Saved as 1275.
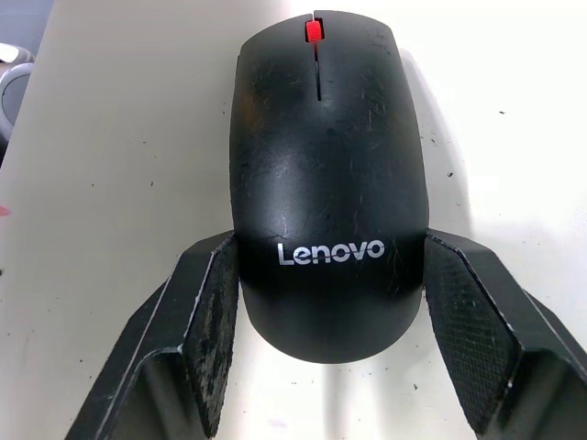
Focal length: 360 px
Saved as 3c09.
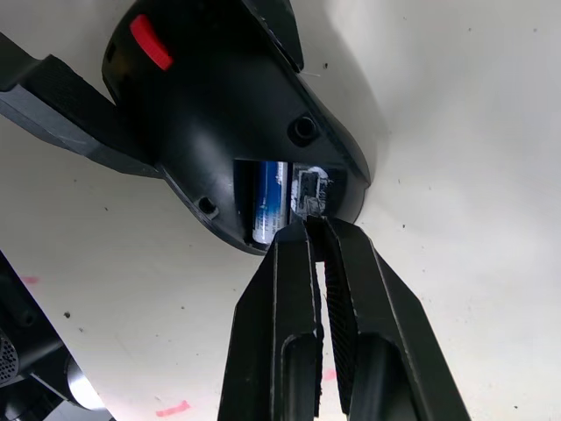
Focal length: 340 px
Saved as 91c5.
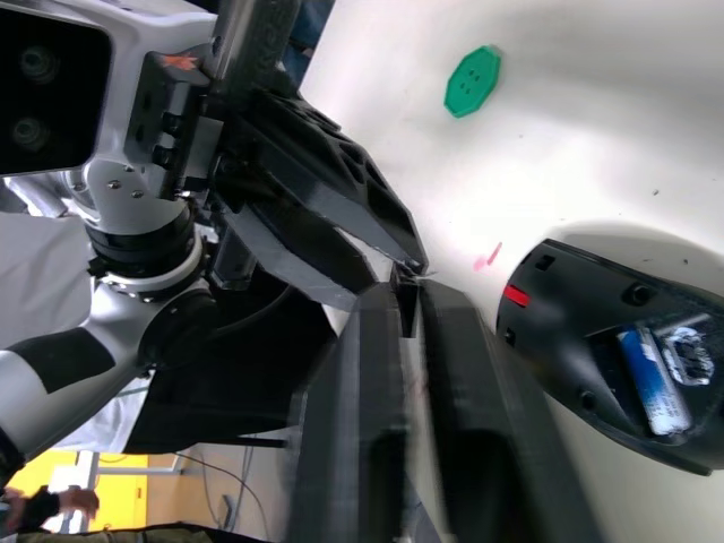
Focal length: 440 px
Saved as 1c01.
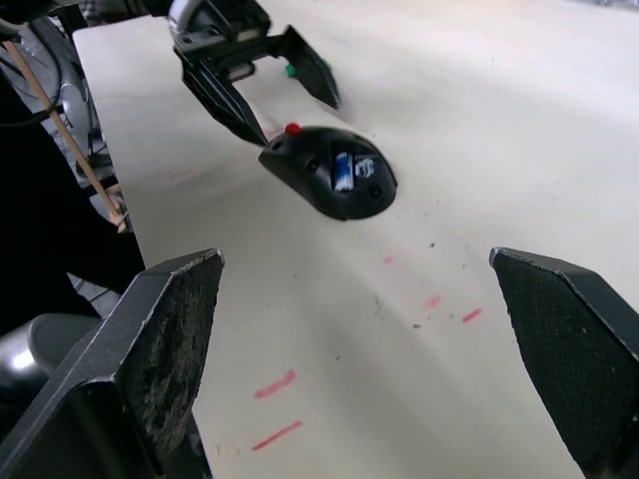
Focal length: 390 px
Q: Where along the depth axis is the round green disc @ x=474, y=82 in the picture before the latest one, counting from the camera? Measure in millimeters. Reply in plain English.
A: Seen from the camera, the round green disc @ x=474, y=82 in the picture before the latest one lies at a depth of 296 mm.
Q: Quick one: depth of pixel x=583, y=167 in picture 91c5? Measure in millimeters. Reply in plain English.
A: Pixel x=583, y=167 in picture 91c5 sits 217 mm from the camera.
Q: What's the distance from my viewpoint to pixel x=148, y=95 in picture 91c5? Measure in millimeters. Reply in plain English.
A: The depth at pixel x=148, y=95 in picture 91c5 is 130 mm.
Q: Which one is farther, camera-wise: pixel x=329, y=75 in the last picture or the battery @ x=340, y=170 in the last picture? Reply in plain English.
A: Of pixel x=329, y=75 in the last picture and the battery @ x=340, y=170 in the last picture, the more distant from the viewpoint is pixel x=329, y=75 in the last picture.
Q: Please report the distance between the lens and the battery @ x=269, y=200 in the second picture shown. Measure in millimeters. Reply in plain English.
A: The camera is separated from the battery @ x=269, y=200 in the second picture shown by 119 mm.
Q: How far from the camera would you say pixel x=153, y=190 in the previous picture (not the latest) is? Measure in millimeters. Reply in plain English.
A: Pixel x=153, y=190 in the previous picture (not the latest) appears at a camera distance of 131 mm.
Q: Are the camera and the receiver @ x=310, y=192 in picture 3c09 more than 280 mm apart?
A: no
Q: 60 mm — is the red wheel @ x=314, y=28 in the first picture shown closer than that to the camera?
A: no
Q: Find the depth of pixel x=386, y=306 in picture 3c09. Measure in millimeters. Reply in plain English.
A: The estimated depth of pixel x=386, y=306 in picture 3c09 from the camera is 65 mm.
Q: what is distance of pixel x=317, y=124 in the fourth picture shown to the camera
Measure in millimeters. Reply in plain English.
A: From the look of it, pixel x=317, y=124 in the fourth picture shown is 331 mm from the camera.
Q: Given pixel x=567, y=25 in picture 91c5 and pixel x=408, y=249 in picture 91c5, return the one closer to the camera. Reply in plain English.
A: When pixel x=567, y=25 in picture 91c5 and pixel x=408, y=249 in picture 91c5 are compared by distance to the camera, the closer is pixel x=408, y=249 in picture 91c5.
